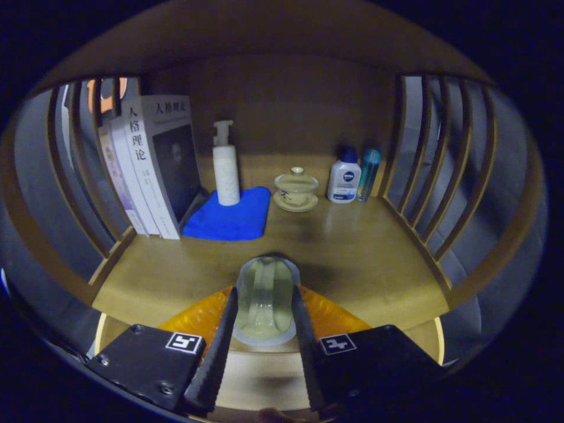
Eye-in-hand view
1. If I drew a straight line from the saucer seen at <295, 209> to the white pump bottle seen at <225, 167>, how long would it be?
A: 0.08 m
B: 0.16 m
C: 0.04 m
B
2. Could you tell me how far apart the slim teal bottle seen at <369, 173> and pixel <217, 125> really are?
A: 0.33 m
B: 0.94 m
C: 0.55 m
A
3. What is the Euclidean distance between pixel <171, 145> and the folded blue cloth seen at <229, 217>?
A: 0.17 m
B: 0.35 m
A
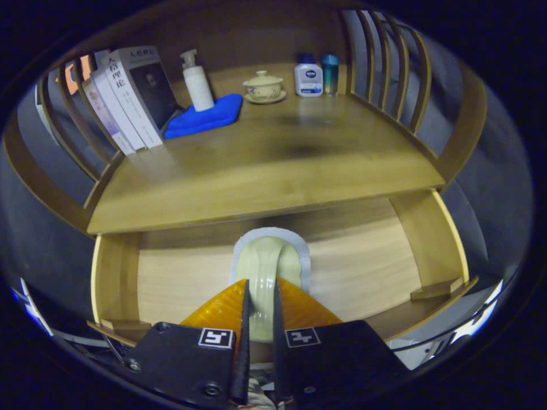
4. If I drew a straight line from the white pump bottle seen at <196, 82> to pixel <416, 177>, how long would it be?
A: 0.42 m
B: 0.21 m
A
5. Could you tell me how far apart the countertop seen at <258, 165> and pixel <313, 107> really are?
A: 0.05 m
B: 0.11 m
C: 0.22 m
D: 0.45 m
C
6. What is the Euclidean distance between the blue cloth seen at <207, 117> and the wooden drawer seen at <394, 250>?
A: 0.28 m
B: 0.42 m
C: 0.61 m
D: 0.90 m
B
